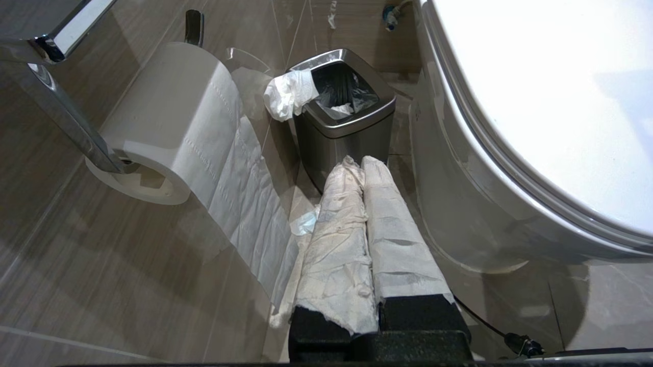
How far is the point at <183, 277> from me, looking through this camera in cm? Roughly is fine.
About 39 cm.
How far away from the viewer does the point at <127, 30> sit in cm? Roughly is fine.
About 27 cm.
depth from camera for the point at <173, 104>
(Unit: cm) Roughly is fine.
About 22 cm.
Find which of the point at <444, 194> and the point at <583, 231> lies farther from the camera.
The point at <444, 194>.
